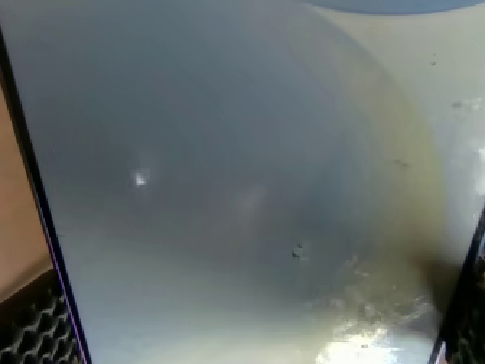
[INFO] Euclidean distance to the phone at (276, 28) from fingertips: 0.057 metres
